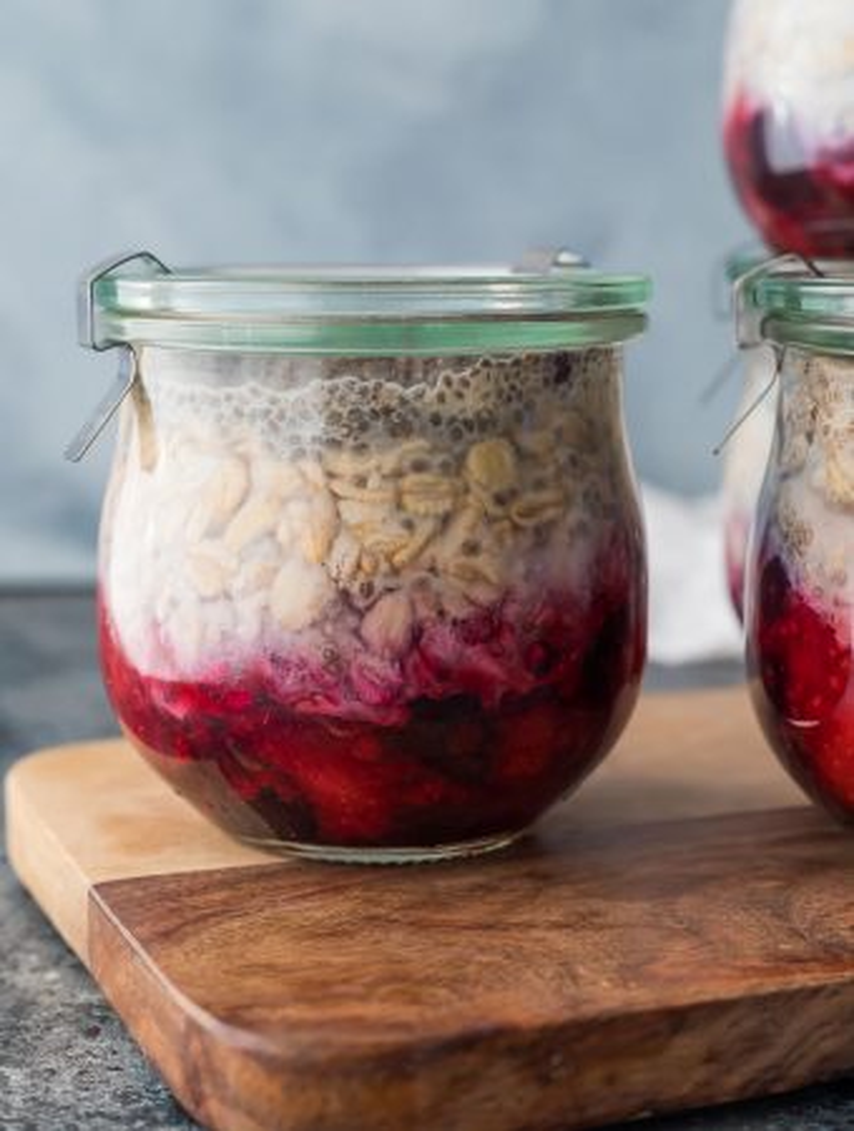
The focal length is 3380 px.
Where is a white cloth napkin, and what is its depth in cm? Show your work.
Location: (689, 579)
Opposite edges: (676, 496), (699, 659)
Size in pixels = sqrt((699 - 676)^2 + (659 - 496)^2) = 165 px
True size ≈ 3.5 cm
Distance = focal length * true size / size in pixels = 3380 * 3.5 / 165 = 71.7 cm
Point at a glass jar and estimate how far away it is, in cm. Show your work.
Location: (372, 546)
Opposite edges: (357, 270), (383, 858)
Size in pixels = sqrt((383 - 357)^2 + (858 - 270)^2) = 589 px
True size ≈ 7.8 cm
Distance = focal length * true size / size in pixels = 3380 * 7.8 / 589 = 44.8 cm
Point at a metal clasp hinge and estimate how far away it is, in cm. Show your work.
Location: (104, 345)
Opposite edges: (79, 461), (119, 255)
Size in pixels = sqrt((119 - 79)^2 + (461 - 255)^2) = 210 px
True size ≈ 2.9 cm
Distance = focal length * true size / size in pixels = 3380 * 2.9 / 210 = 46.7 cm
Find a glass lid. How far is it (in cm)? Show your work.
Location: (357, 305)
Opposite edges: (81, 305), (644, 310)
Size in pixels = sqrt((644 - 81)^2 + (310 - 305)^2) = 563 px
True size ≈ 7.4 cm
Distance = focal length * true size / size in pixels = 3380 * 7.4 / 563 = 44.4 cm
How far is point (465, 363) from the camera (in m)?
0.44
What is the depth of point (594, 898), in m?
0.45
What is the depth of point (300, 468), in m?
0.44
